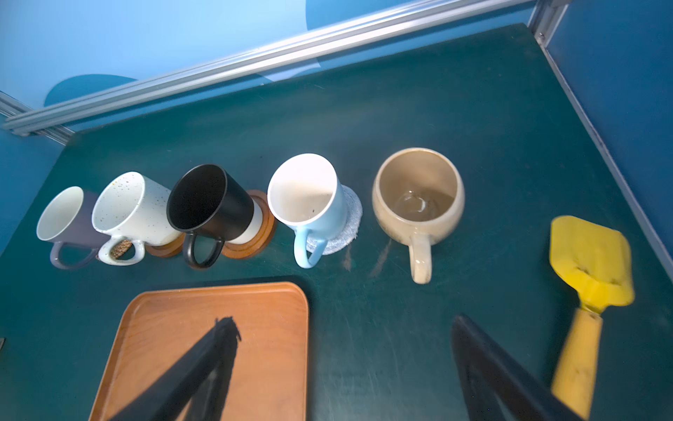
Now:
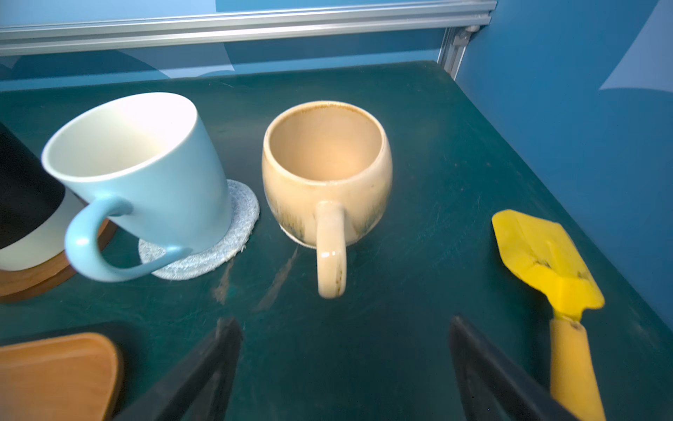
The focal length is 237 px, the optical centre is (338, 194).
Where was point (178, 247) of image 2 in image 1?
[323, 240]
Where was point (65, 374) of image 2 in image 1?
[282, 299]
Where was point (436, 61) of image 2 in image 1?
[527, 24]
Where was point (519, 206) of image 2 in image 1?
[583, 211]
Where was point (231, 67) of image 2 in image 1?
[318, 65]
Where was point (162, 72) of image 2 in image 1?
[266, 77]
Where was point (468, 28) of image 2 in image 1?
out of view
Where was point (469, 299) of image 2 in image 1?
[517, 284]
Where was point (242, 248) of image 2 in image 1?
[355, 237]
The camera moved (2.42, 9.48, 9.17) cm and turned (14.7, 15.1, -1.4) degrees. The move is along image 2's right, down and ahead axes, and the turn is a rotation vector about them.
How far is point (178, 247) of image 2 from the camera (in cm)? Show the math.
In image 1: (323, 240)
Lens distortion: small
With the camera's turn undone = (323, 240) rotated by (-14.7, -15.1, 1.4) degrees = (251, 312)
Disparity in x = 251 - 178 = 73 px
Pixels from centre = 251 - 338 = -87 px
Depth = (focal length * move right - pixels from centre * move ahead) / disparity = (237 * 2.42 - (-87) * 9.17) / 73 = (573.54 - (-797.79)) / 73 = 1371.33 / 73 = 18.8 cm
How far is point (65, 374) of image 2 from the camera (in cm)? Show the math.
In image 1: (282, 299)
Lens distortion: small, but non-square pixels can throw off triangulation
Depth ≈ 16.0 cm
